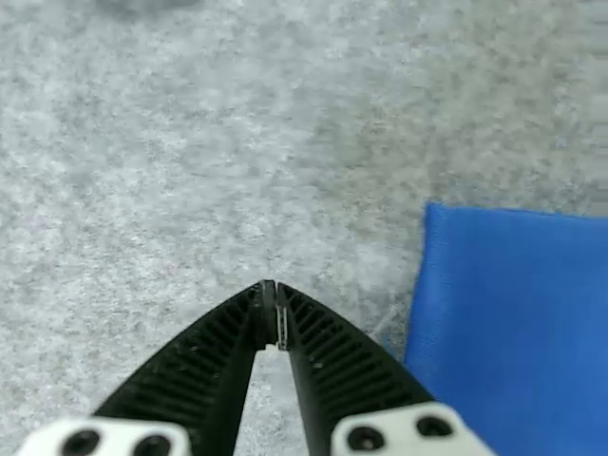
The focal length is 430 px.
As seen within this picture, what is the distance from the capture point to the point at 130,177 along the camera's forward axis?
0.154m

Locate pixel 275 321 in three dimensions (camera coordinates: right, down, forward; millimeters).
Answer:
(-5, 27, 119)

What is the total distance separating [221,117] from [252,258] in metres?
0.053

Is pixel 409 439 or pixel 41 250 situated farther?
pixel 41 250

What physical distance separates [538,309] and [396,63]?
105 mm

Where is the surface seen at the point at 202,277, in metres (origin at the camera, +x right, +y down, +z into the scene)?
(-0.035, 0.021, 0.166)

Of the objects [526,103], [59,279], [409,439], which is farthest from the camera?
[59,279]

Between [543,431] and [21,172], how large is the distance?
229 millimetres

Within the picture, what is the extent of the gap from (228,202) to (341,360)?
0.265 ft

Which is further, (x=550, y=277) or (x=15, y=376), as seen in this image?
(x=15, y=376)

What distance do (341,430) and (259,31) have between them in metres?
0.118

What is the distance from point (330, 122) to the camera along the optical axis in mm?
148

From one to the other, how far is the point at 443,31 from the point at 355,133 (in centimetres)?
4.2

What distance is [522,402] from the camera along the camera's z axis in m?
0.176

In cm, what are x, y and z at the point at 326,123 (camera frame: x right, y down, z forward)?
(1.1, -3.4, 14.8)

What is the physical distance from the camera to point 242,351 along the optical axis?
0.345 ft

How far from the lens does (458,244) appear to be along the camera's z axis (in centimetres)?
15.7

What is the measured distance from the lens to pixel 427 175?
0.154 metres

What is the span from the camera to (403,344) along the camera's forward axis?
0.175 meters

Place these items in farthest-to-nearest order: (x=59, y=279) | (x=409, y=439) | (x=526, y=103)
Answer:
1. (x=59, y=279)
2. (x=526, y=103)
3. (x=409, y=439)

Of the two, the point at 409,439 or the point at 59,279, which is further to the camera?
the point at 59,279

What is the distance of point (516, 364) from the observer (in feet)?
0.559

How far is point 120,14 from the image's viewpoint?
0.450 ft
